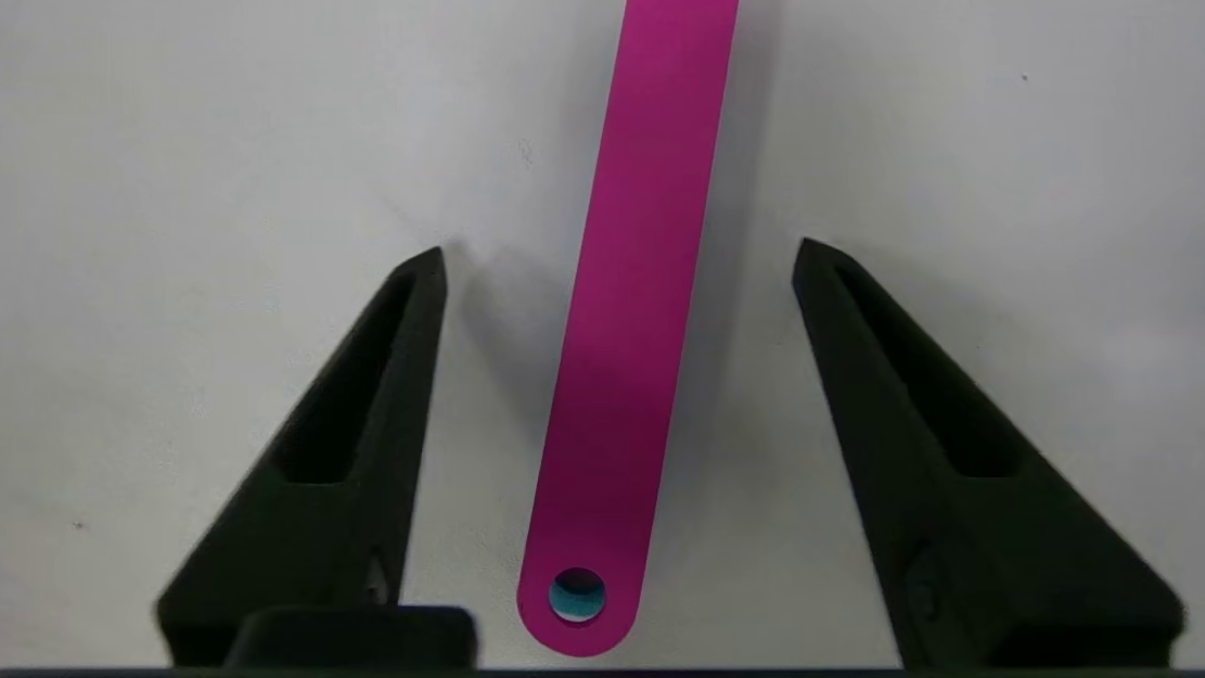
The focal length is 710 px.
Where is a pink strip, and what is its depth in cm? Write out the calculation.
Position in the image: (630, 302)
Edge pixels: (578, 270), (691, 291)
Span in the image = sqrt((691 - 578)^2 + (291 - 270)^2) = 115 px
True span: about 2.0 cm
Depth = focal length * true span / span in the image = 710 * 2.0 / 115 = 12.3 cm
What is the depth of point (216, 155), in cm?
14.3
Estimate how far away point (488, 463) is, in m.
0.131
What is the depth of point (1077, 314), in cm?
12.8
